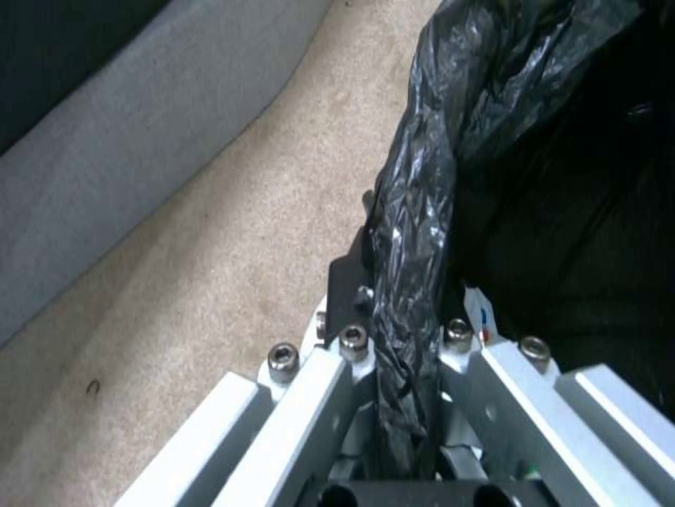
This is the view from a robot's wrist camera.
the point at <335, 47> depth estimate (centimetres):
66
the point at <98, 82> camera range (centimetres):
37
extra depth of the point at <325, 70> over the point at <487, 55> (centimetres):
53
